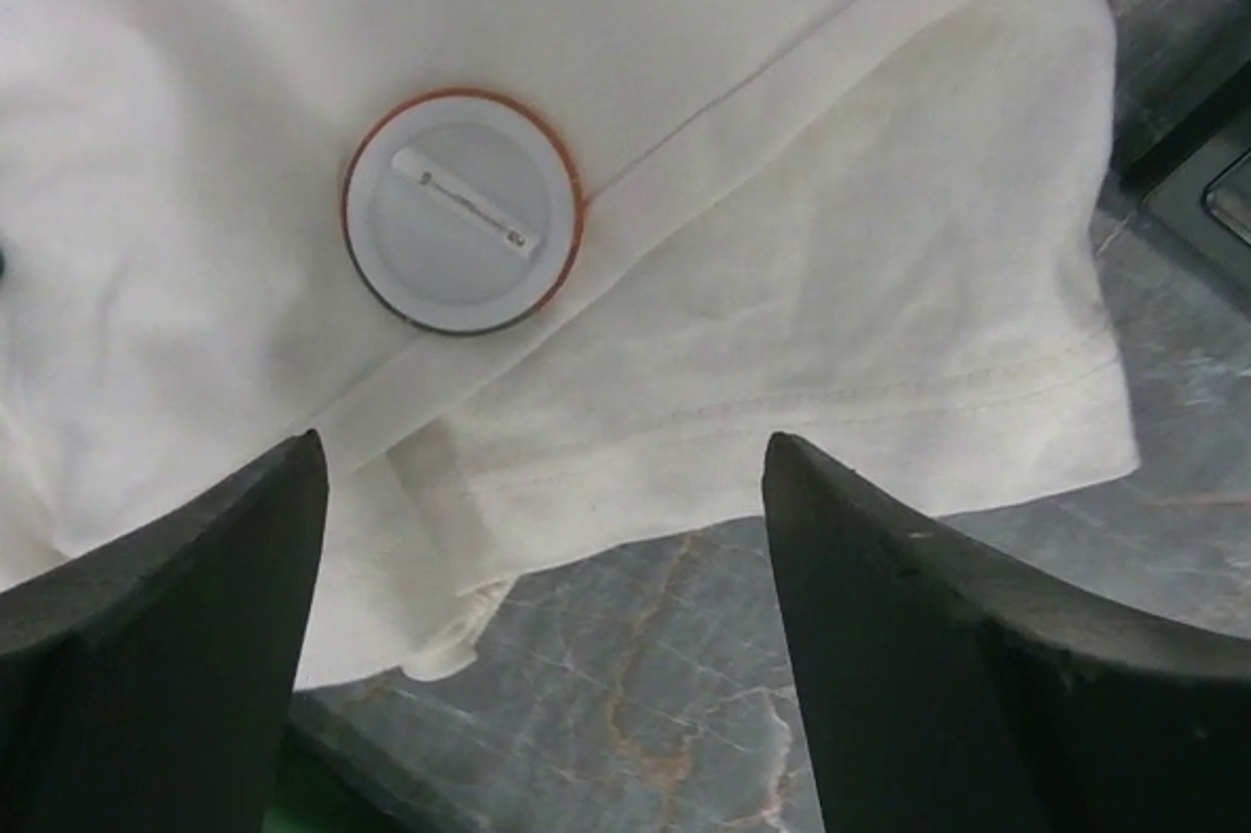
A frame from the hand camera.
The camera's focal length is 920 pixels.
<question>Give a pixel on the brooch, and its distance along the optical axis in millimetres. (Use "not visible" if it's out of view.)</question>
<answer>(463, 212), 164mm</answer>
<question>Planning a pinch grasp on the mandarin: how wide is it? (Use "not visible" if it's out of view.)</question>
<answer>not visible</answer>
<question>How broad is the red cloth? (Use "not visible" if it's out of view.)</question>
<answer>not visible</answer>
